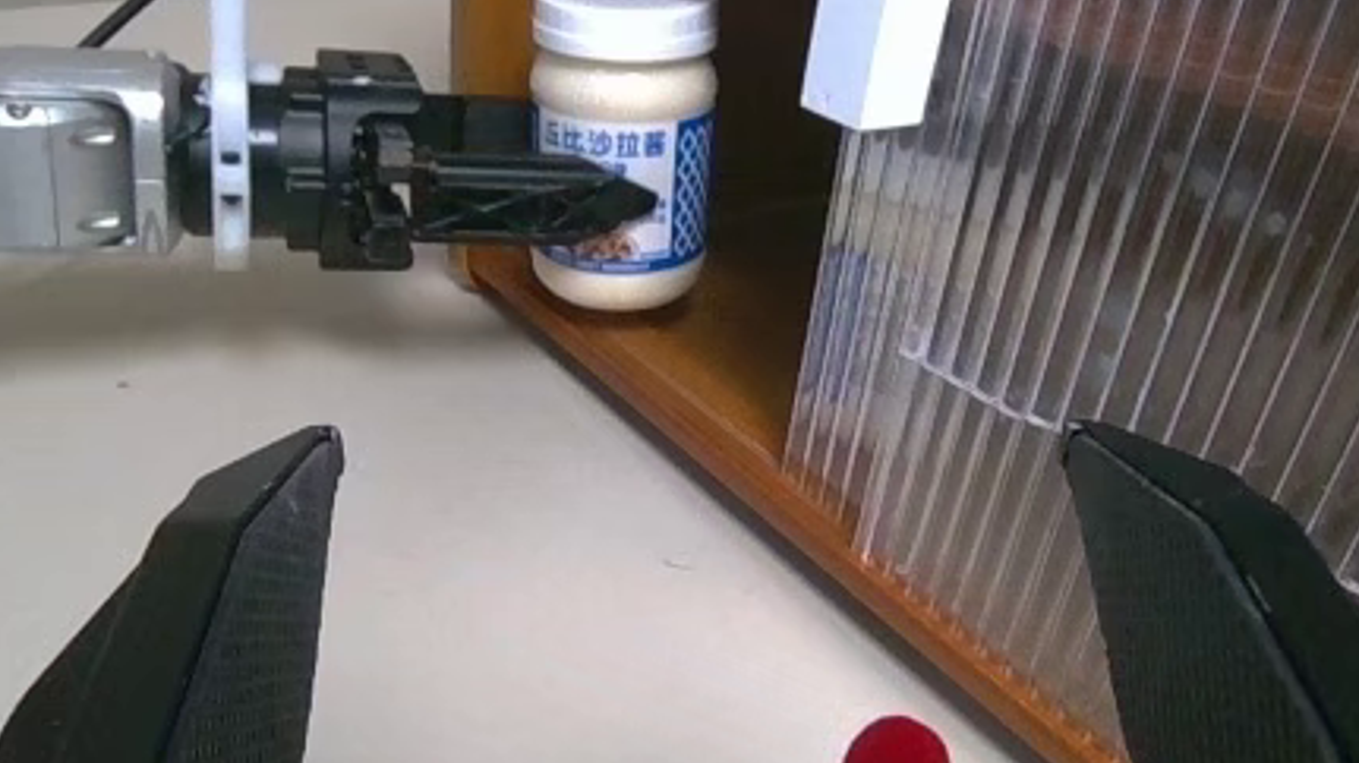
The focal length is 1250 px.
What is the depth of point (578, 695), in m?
0.29
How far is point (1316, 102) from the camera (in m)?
0.19
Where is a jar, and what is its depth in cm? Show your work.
Pixel: (625, 83)
Edges: (537, 141), (711, 141)
Apparent size = 711 - 537 = 174 px
True size ≈ 5.0 cm
Distance from the camera = focal length * true size / apparent size = 1250 * 5.0 / 174 = 35.9 cm
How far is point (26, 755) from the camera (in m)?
0.07
